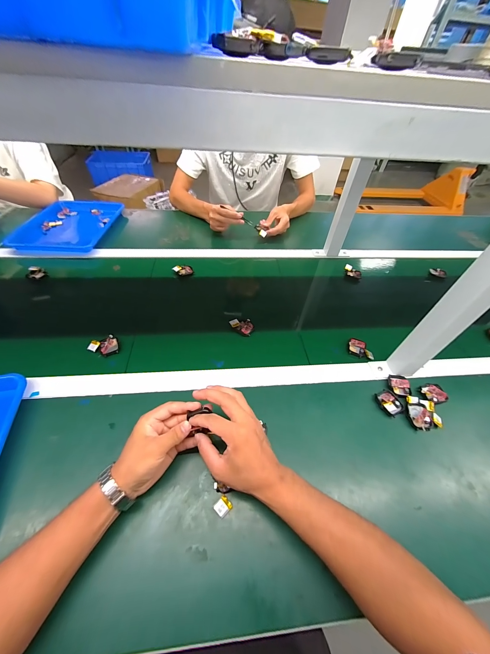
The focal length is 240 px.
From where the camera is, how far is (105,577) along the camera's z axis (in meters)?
0.280

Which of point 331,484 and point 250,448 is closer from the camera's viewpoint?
point 250,448

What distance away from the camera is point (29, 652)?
240mm

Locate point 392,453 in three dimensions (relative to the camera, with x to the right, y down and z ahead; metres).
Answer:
(0.243, 0.208, 0.399)

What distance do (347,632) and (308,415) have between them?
0.366 meters

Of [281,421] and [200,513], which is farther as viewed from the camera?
[281,421]

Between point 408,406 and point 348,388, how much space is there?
10.7 centimetres

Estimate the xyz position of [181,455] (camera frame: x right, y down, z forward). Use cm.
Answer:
(-9.8, 19.9, 37.4)

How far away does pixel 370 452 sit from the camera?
1.312 feet

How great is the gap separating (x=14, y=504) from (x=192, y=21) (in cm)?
55.2

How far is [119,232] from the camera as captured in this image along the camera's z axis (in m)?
0.811

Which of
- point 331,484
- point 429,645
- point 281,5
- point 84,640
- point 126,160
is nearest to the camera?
point 429,645

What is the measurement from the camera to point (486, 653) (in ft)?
0.698

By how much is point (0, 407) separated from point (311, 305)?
33.89 inches

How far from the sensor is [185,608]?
0.905 ft

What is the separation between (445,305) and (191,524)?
0.486 meters

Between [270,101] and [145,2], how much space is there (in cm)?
9.5

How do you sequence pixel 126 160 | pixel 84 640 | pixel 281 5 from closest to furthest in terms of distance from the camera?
pixel 84 640, pixel 281 5, pixel 126 160

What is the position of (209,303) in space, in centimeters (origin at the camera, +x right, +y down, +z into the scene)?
(-16.4, -10.8, 112.4)

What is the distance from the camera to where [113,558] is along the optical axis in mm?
292

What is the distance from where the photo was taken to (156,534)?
1.025 feet

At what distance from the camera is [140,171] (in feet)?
7.313

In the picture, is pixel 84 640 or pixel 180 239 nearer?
pixel 84 640
